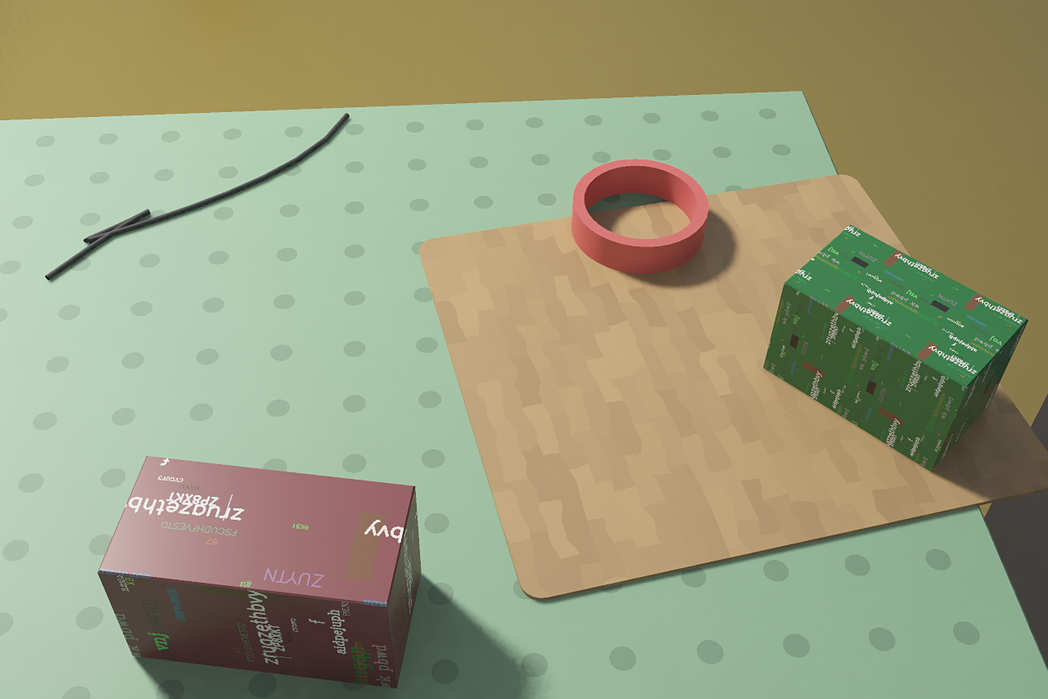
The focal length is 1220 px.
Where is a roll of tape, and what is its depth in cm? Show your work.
Position in the image: (634, 249)
Opposite edges: (572, 210), (705, 222)
Apparent size = √((705 − 572)² + (222 − 210)²) = 134 px
Real size ≈ 8.8 cm
Distance = focal length × real size / apparent size = 1220 × 8.8 / 134 = 80.1 cm
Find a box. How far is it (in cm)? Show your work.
Position in the image: (892, 344)
Opposite edges: (783, 290), (990, 401)
Apparent size = √((990 − 783)² + (401 − 290)²) = 235 px
Real size ≈ 13.7 cm
Distance = focal length × real size / apparent size = 1220 × 13.7 / 235 = 71.1 cm
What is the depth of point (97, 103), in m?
2.06
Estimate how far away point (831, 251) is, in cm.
71.4
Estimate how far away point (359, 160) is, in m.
0.88
